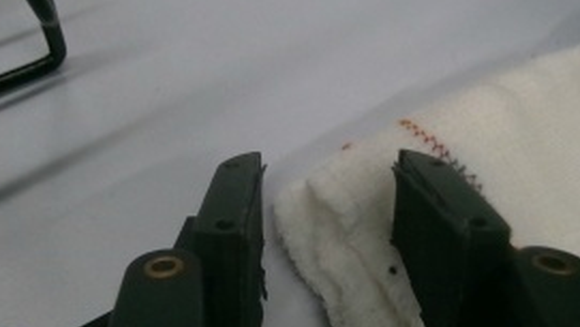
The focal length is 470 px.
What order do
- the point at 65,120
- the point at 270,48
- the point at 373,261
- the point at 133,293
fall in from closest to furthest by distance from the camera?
the point at 133,293 < the point at 373,261 < the point at 65,120 < the point at 270,48

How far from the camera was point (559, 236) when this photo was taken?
4.09 inches

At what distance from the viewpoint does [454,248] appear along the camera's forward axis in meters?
0.07

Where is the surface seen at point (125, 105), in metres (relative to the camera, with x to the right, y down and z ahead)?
(-0.043, -0.015, 0.121)

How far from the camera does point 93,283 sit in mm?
101

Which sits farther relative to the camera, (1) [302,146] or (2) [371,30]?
(2) [371,30]

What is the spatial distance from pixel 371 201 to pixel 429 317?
2.5 cm

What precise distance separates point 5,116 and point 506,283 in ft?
0.38

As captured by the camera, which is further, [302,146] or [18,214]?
[302,146]

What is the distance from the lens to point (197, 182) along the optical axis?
0.12 m

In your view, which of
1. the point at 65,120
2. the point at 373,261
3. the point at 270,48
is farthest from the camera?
the point at 270,48

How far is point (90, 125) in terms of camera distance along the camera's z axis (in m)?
0.12

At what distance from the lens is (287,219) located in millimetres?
99

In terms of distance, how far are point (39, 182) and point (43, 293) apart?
0.03 meters

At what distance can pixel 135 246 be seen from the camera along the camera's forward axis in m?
0.11

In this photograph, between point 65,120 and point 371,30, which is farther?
point 371,30

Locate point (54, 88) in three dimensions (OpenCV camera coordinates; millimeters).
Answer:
(-61, -19, 119)

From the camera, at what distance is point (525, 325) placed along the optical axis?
61mm

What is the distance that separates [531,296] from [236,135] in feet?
0.27

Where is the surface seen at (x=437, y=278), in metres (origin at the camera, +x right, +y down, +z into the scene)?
(0.025, 0.019, 0.078)

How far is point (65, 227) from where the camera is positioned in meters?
0.10
